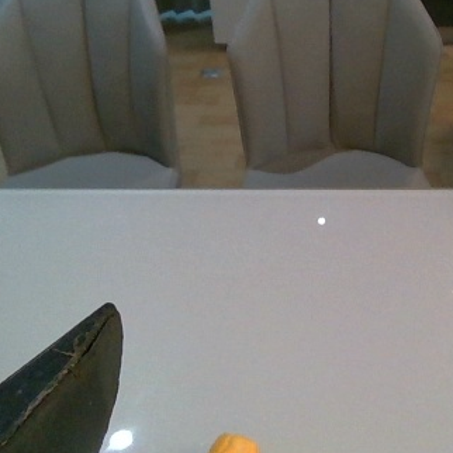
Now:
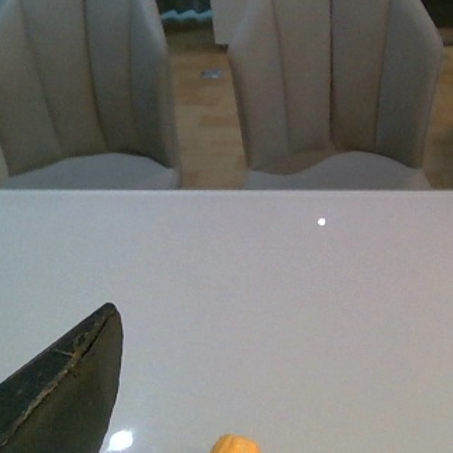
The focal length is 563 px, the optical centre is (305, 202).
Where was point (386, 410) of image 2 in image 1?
[385, 409]
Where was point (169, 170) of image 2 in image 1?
[168, 170]
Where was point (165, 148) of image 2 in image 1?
[164, 147]
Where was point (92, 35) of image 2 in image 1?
[91, 35]
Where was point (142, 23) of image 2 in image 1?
[141, 22]
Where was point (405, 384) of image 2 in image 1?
[405, 383]
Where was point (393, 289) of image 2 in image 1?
[392, 288]
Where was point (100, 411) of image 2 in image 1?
on the gripper
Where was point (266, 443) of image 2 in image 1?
[265, 442]
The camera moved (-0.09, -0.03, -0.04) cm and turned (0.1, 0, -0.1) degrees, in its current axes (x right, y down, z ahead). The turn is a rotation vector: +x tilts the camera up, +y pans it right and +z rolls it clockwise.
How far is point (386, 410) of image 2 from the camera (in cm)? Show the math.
Same point in image 1: (385, 409)
Lens distortion: small
Corrected for the turn = (385, 409) rotated by (-0.1, 0, 0.1) degrees = (385, 410)
Disparity in x = 385 - 386 = -1 px, too small to triangulate
Depth ~ 50.3 cm
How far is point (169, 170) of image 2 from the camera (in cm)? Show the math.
Same point in image 1: (168, 170)
Lens distortion: small
Corrected for the turn = (168, 170) rotated by (-0.1, 0, 0.1) degrees = (168, 171)
Disparity in x = 168 - 169 = -1 px, too small to triangulate
Depth ~ 131.2 cm
